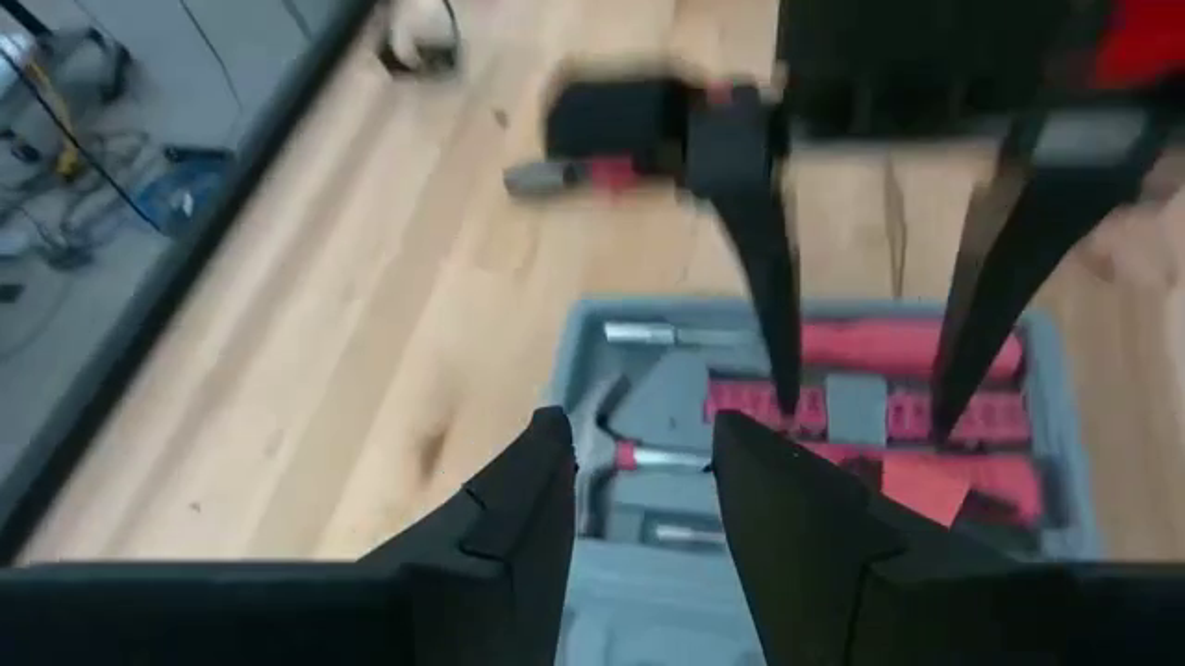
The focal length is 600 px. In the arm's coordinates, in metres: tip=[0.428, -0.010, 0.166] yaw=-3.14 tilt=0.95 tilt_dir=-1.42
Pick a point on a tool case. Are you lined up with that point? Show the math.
Tool case: pixel (656, 611)
Where the gripper would land if lowered straight down: (702, 600)
Gap right in the image ~ -0.018 m
Gap up in the image ~ -0.003 m
Image right, in the arm's axes = (cos(yaw), sin(yaw)) = (cos(-3.14), sin(-3.14)) = (-1.000, -0.002)
Image up, in the arm's axes = (-sin(yaw), cos(yaw)) = (0.002, -1.000)
Move = gap right * image right + gap up * image up = -0.018 * (-1.000, -0.002) + (-0.003) * (0.002, -1.000) = (0.018, 0.003) m
Target = tip + move = (0.428, -0.010) + (0.018, 0.003) = (0.446, -0.007) m
Distance to move = sqrt(0.018**2 + 0.003**2) = 0.018 m
Lined up (within 0.02 m)? 0.018 < 0.02, so yes
